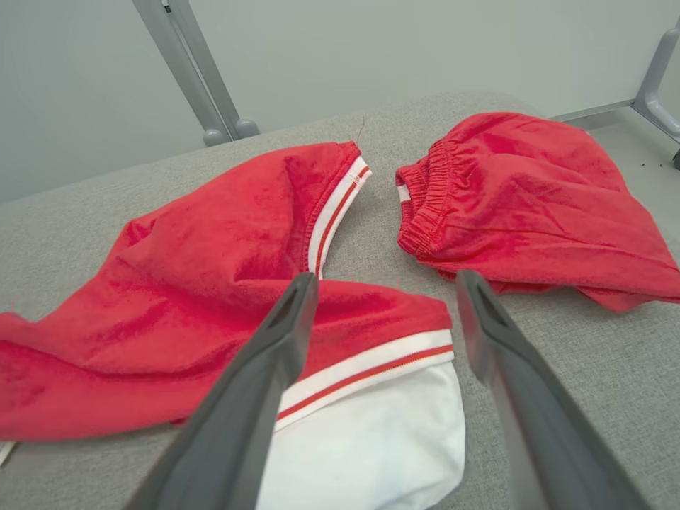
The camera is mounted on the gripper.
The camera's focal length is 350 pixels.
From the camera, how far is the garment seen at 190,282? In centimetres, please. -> 22.1 cm
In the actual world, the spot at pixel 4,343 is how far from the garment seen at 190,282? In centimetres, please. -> 13.4 cm
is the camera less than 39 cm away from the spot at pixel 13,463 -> yes
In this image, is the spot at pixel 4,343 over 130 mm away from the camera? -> yes
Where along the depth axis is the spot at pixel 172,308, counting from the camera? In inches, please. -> 9.3 in
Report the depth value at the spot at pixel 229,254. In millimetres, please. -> 218 mm
